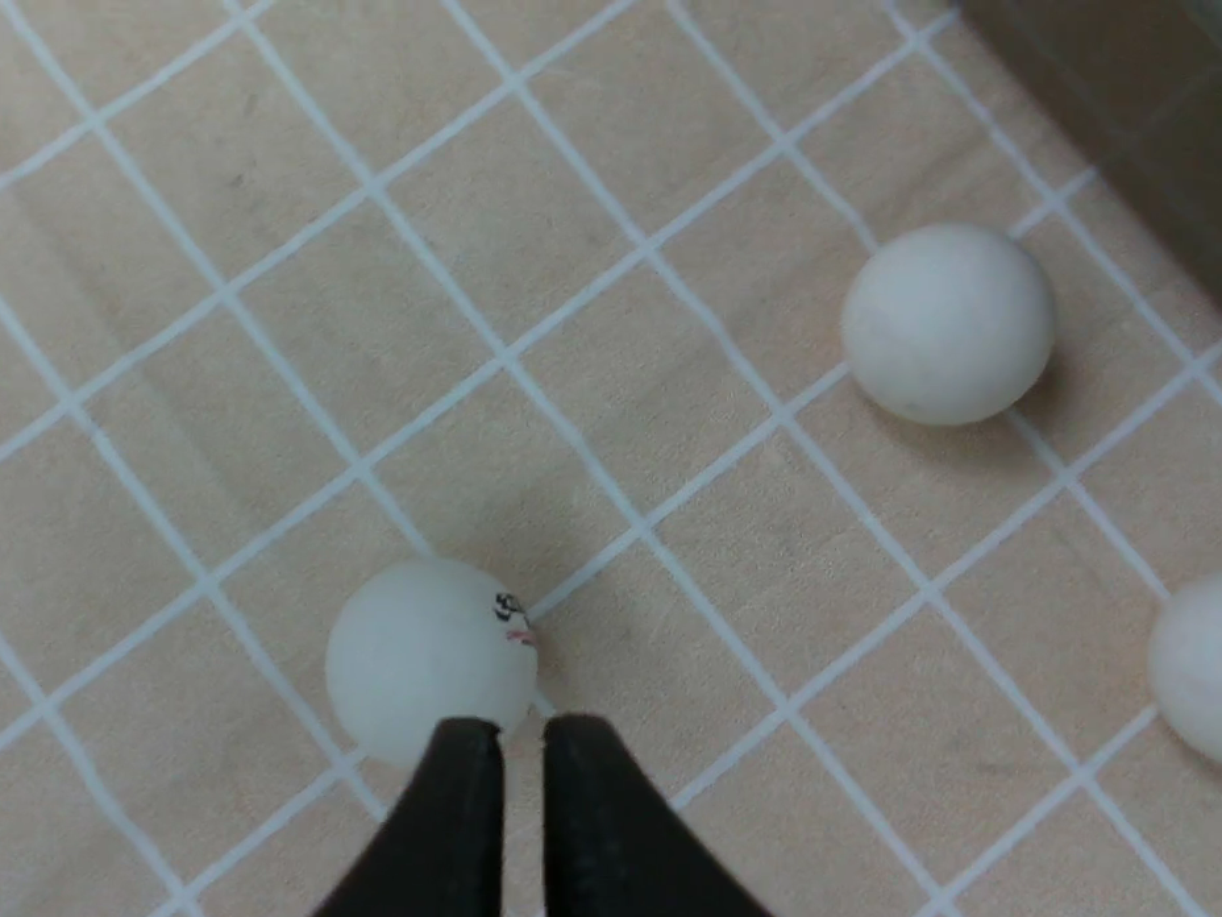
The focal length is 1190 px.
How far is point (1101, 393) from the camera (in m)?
0.261
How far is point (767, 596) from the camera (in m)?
0.251
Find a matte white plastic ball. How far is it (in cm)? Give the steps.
Position in the image: (950, 320)
Opposite edges: (948, 224), (948, 424)
Span in pixels = 424 − 224 = 200 px
Real span ≈ 3.9 cm
Depth = focal length × real span / span in pixels = 1190 × 3.9 / 200 = 23.2 cm
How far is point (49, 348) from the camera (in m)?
0.254
